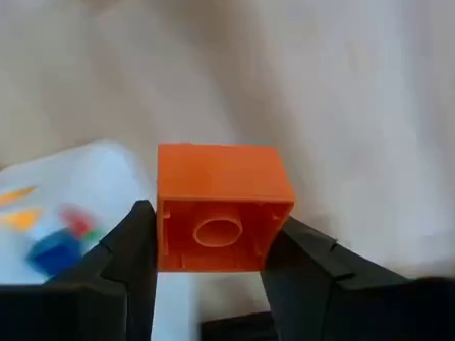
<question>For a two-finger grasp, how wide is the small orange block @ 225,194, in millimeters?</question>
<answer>Approximately 32 mm.</answer>
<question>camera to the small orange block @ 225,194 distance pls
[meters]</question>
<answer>That's 0.077 m.</answer>
